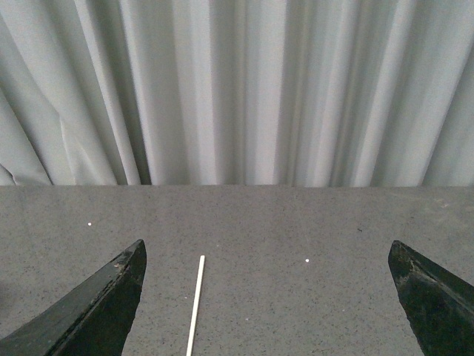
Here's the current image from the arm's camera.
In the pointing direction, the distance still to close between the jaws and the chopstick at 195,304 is 19.3cm.
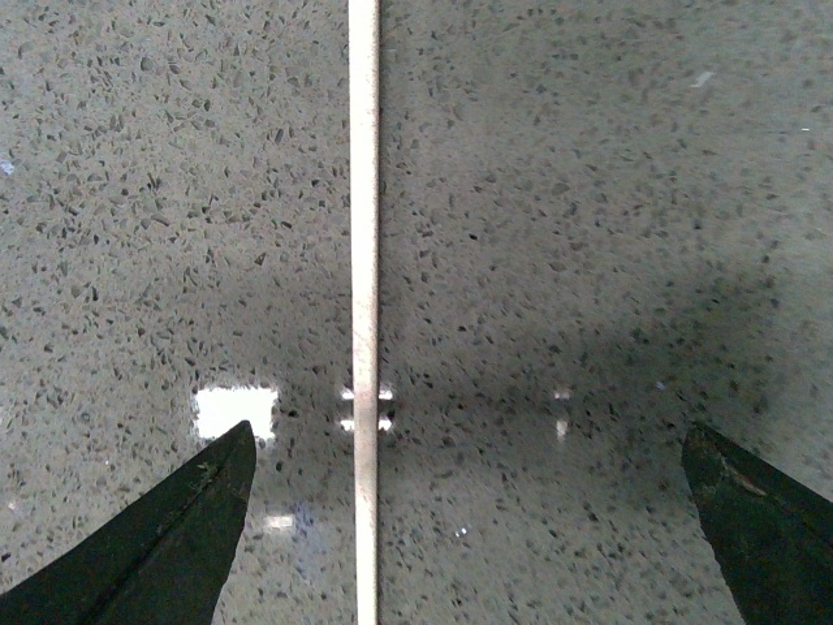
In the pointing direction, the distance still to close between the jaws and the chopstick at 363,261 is 4.4cm.
